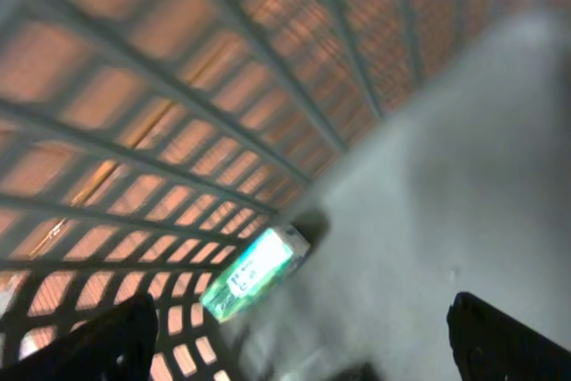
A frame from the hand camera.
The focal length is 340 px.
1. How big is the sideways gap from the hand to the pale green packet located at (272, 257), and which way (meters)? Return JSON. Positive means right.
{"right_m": -0.017}
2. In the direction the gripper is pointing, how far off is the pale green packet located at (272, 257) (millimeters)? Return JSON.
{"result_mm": 113}
